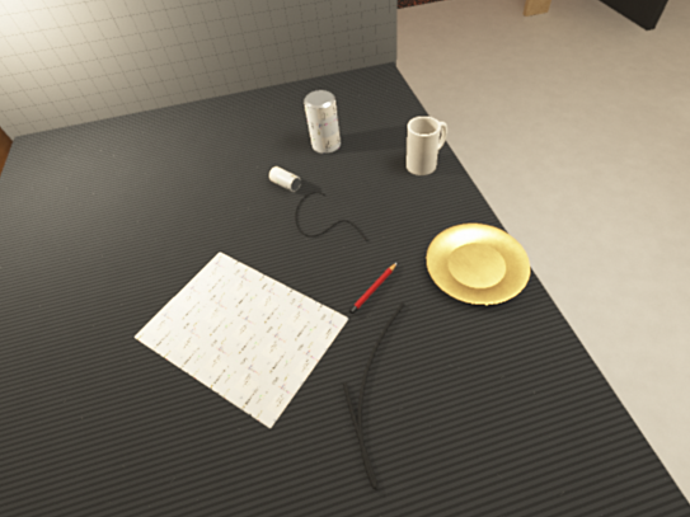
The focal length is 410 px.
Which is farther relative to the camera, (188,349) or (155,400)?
(188,349)

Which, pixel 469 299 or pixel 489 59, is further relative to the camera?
pixel 489 59

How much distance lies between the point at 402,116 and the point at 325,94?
231 millimetres

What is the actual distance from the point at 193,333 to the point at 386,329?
0.326 metres

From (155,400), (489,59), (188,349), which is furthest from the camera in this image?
(489,59)

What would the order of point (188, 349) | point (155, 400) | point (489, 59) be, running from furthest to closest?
point (489, 59) > point (188, 349) > point (155, 400)

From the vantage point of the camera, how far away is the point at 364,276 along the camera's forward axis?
29.22 inches

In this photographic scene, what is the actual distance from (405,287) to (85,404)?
53.9cm

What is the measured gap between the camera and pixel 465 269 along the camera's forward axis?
724mm

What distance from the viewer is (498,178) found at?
1.898m

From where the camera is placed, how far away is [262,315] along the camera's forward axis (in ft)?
2.331

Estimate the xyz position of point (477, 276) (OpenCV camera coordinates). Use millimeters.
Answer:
(235, 32, 713)

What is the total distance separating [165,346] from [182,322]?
4.8cm

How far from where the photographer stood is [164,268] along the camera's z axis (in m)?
0.798

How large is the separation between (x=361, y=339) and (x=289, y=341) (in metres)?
0.120

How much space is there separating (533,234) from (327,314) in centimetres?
128.6

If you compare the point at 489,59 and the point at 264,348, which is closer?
the point at 264,348

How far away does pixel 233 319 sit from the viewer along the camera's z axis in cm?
71.1

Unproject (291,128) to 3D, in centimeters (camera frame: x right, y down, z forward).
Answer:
(-13.1, -32.1, 104.4)

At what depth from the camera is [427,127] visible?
873mm

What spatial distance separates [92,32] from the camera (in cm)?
99.3

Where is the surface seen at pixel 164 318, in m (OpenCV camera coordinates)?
(-0.312, 0.105, 0.727)

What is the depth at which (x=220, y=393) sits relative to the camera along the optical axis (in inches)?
24.83
